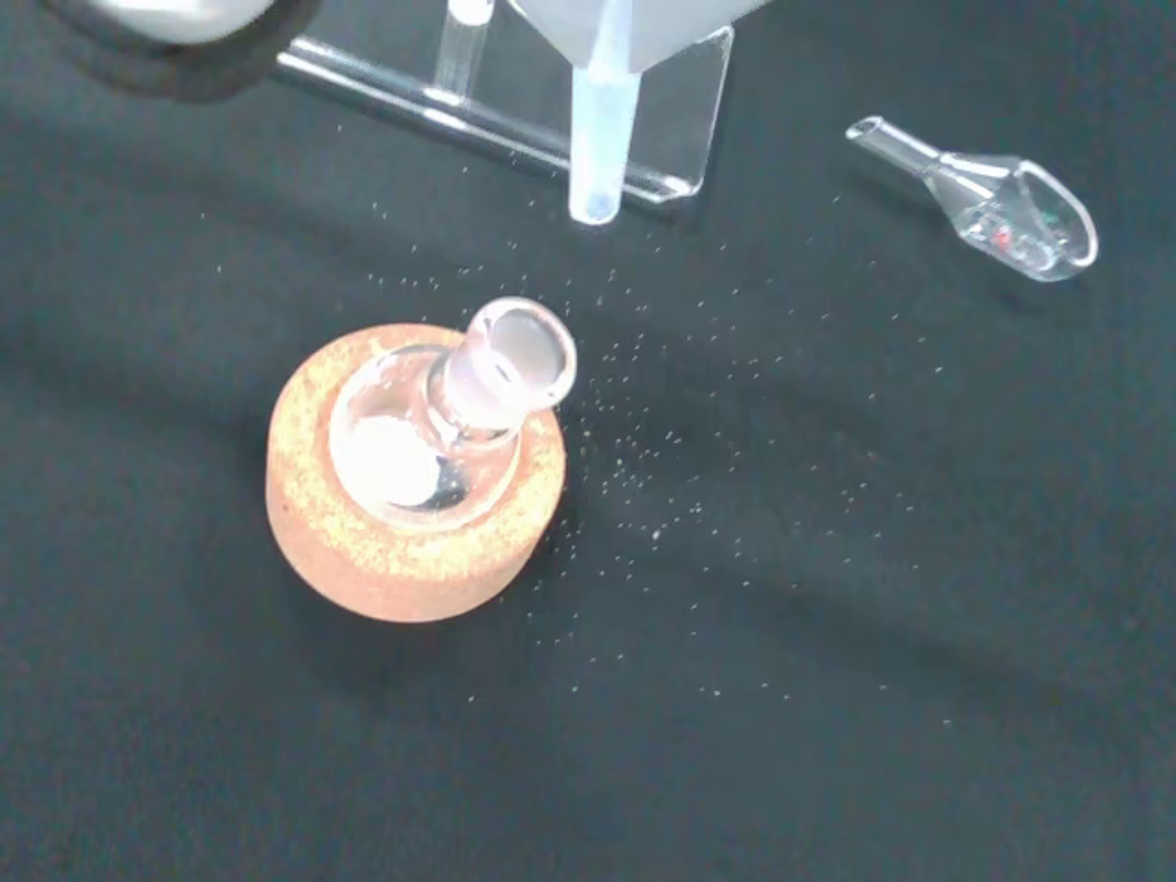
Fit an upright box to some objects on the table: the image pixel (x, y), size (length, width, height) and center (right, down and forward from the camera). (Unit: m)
cork ring stand: [362, 565]; [0.077, 0.071, 0.033]; [-0.050, 0.012, 0.309] m

